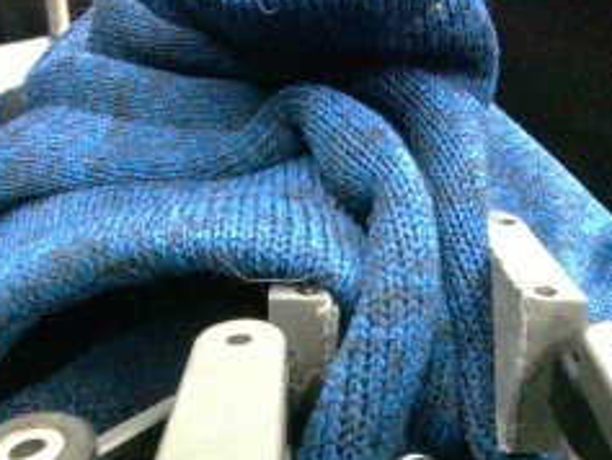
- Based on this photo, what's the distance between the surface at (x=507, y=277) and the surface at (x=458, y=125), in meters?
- approx. 0.027 m
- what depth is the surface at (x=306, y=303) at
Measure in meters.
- approx. 0.078 m
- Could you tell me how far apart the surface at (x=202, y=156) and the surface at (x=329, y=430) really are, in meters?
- approx. 0.047 m
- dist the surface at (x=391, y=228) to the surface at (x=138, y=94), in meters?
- approx. 0.050 m
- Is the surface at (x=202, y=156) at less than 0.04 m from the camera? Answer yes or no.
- no
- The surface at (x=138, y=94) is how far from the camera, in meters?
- approx. 0.098 m
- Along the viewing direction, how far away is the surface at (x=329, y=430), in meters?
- approx. 0.074 m
